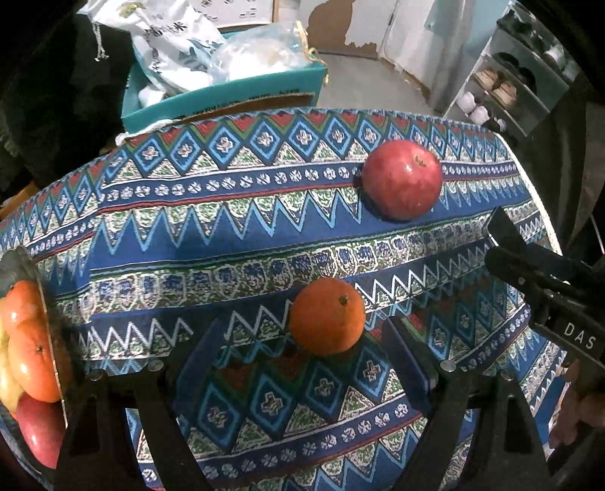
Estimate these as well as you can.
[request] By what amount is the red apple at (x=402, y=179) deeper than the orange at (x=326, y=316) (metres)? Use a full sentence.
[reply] Depth-wise, the red apple at (x=402, y=179) exceeds the orange at (x=326, y=316) by 0.033m.
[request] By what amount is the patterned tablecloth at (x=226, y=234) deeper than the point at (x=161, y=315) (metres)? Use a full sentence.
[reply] Depth-wise, the patterned tablecloth at (x=226, y=234) exceeds the point at (x=161, y=315) by 0.038m.
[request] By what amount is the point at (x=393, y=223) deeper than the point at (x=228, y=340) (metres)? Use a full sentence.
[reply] Depth-wise, the point at (x=393, y=223) exceeds the point at (x=228, y=340) by 0.063m.
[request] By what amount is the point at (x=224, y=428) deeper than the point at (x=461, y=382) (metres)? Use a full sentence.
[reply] Depth-wise, the point at (x=224, y=428) exceeds the point at (x=461, y=382) by 0.049m.
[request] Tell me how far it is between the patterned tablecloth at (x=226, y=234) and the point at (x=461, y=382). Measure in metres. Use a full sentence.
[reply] The 3D distance between the patterned tablecloth at (x=226, y=234) and the point at (x=461, y=382) comes to 0.162m.
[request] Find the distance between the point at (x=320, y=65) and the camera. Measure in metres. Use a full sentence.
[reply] Seen from the camera, the point at (x=320, y=65) lies at a depth of 0.298m.
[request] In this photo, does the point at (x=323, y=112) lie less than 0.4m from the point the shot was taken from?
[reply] yes
